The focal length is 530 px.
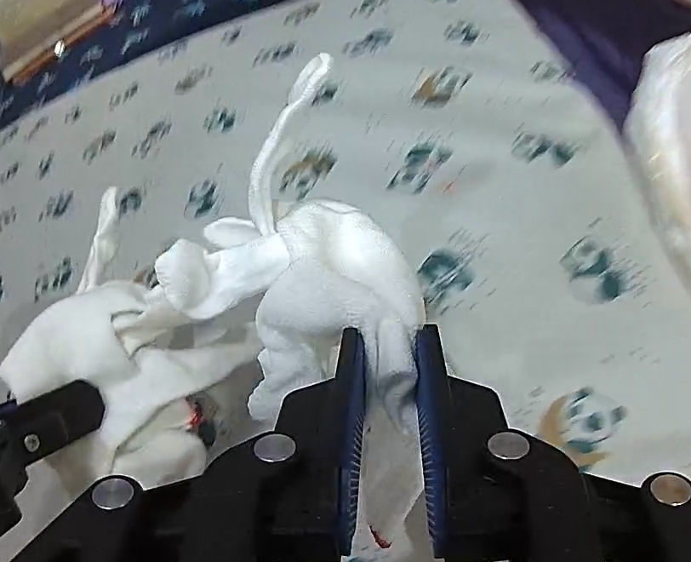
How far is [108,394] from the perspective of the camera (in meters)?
0.170

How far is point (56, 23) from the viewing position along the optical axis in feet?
2.380

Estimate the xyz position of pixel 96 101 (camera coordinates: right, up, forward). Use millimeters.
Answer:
(-258, 174, 475)

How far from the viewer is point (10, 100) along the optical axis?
2.190 feet

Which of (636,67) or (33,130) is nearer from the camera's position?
(33,130)

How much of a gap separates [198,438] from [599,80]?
68.9cm

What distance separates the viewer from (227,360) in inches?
7.48

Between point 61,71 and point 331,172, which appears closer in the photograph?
point 331,172

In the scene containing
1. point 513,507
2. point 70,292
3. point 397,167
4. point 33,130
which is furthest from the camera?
point 33,130

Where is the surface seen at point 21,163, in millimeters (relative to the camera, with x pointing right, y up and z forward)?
(-332, 108, 455)

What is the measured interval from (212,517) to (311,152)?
0.265 meters

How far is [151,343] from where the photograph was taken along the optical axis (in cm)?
18.5

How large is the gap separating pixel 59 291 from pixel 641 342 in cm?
32.5

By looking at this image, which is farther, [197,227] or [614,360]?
[197,227]

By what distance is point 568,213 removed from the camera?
0.226m

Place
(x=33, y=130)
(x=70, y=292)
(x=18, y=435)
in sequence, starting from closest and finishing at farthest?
(x=18, y=435) < (x=70, y=292) < (x=33, y=130)

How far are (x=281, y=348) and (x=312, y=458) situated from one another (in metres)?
0.056

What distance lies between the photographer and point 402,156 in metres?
0.283

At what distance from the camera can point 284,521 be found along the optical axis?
7.1 centimetres

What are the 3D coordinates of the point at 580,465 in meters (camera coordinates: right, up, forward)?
(0.080, -0.067, 0.165)

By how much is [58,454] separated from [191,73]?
36.7 cm

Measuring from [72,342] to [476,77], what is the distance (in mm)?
273

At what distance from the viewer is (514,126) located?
271mm
